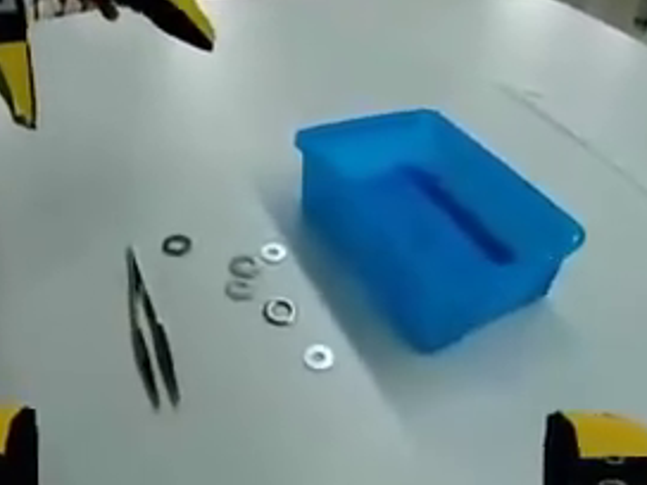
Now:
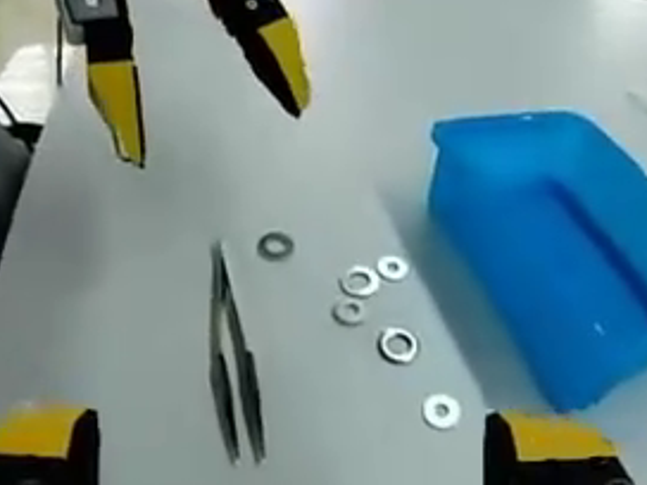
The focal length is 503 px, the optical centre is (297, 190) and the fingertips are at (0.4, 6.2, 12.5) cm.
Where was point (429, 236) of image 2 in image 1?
[302, 224]
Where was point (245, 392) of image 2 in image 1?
[160, 356]
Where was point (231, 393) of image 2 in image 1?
[149, 358]
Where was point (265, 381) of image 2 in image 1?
[175, 347]
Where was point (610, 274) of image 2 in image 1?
[464, 238]
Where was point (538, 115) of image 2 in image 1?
[395, 114]
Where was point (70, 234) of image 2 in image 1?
[2, 250]
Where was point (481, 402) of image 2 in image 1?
[349, 348]
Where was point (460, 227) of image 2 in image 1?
[325, 213]
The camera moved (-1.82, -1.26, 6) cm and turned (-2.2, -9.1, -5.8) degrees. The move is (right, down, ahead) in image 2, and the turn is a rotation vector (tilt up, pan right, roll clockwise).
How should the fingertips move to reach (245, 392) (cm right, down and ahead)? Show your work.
In image 1: (160, 356)
Lens distortion: large, but it has little effect on this depth
Without the rotation = (160, 356) rotated by (2.2, 9.1, 5.8) degrees = (230, 320)
Parallax in y = 320 − 392 = -72 px
Pixels from centre = 320 − 190 = 130 px
Depth = (focal length × move down − pixels from centre × move ahead) ÷ parallax = (503 × (-1.26) − 130 × 6) ÷ (-72) = (-633.78 − 780) ÷ (-72) = -1413.78 ÷ (-72) = 19.6 cm
Right of the camera ≈ -2.2 cm
Down from the camera ≈ 8.4 cm
Offset = (right, down, depth) − fingertips = (-2.2, 8.4, 19.6) − (0.4, 6.2, 12.5) = (-2.6, 2.2, 7.1) cm
Would closing now pinch that exact spot? no
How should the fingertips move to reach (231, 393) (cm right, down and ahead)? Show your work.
In image 1: (149, 358)
Lens distortion: large, but it has little effect on this depth
Without the rotation = (149, 358) rotated by (2.2, 9.1, 5.8) degrees = (219, 320)
Parallax in y = 320 − 393 = -73 px
Pixels from centre = 320 − 190 = 130 px
Depth = (focal length × move down − pixels from centre × move ahead) ÷ parallax = (503 × (-1.26) − 130 × 6) ÷ (-73) = (-633.78 − 780) ÷ (-73) = -1413.78 ÷ (-73) = 19.4 cm
Right of the camera ≈ -2.7 cm
Down from the camera ≈ 8.3 cm
Offset = (right, down, depth) − fingertips = (-2.7, 8.3, 19.4) − (0.4, 6.2, 12.5) = (-3.1, 2.1, 6.9) cm
Would closing now pinch that exact spot? no
